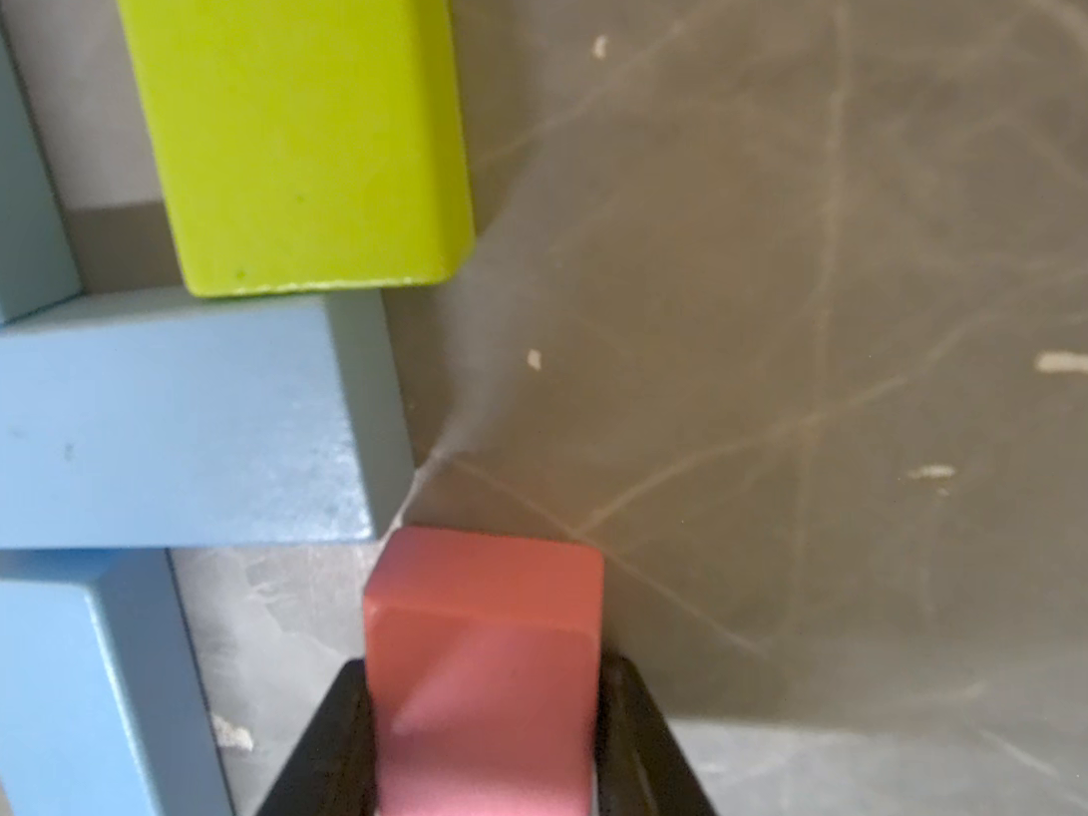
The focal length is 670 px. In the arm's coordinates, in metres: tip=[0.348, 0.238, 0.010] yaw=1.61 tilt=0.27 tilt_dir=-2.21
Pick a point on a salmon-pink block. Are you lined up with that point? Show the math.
Salmon-pink block: pixel (483, 610)
Going straight down, the gripper lands at: (476, 696)
Gap right in the image ≈ 0.003 m
Gap up in the image ≈ 0.022 m
Image right, in the arm's axes = (cos(yaw), sin(yaw)) = (cos(1.61), sin(1.61)) = (-0.039, 0.999)
Image up, in the arm's axes = (-sin(yaw), cos(yaw)) = (-0.999, -0.039)
Move = gap right · image right + gap up · image up = 0.003 · (-0.039, 0.999) + 0.022 · (-0.999, -0.039) = (-0.022, 0.002) m
New position = tip + move = (0.348, 0.238) + (-0.022, 0.002) = (0.326, 0.240) m
Distance to move = √((-0.022)² + 0.002²) = 0.022 m
Lined up (within 0.02 m)? 0.022 ≥ 0.02, so no
